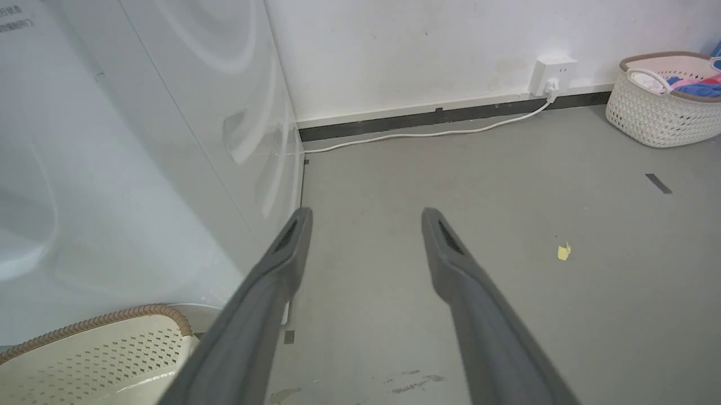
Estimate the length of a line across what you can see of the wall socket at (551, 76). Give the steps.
Physical span ≈ 11.7 cm
Edge pixels: (531, 77), (575, 75)
Span in the image = √((575 − 531)² + (77 − 75)²) = 44 px
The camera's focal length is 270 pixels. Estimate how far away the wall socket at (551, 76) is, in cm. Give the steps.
Distance = focal length × physical span / span in the image = 270 × 11.7 / 44 = 71.8 cm
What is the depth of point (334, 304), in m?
0.476
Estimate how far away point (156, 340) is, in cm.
37.0
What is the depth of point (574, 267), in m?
0.480
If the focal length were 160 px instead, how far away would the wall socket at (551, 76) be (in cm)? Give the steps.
Distance = focal length × physical span / span in the image = 160 × 11.7 / 44 = 42.5 cm
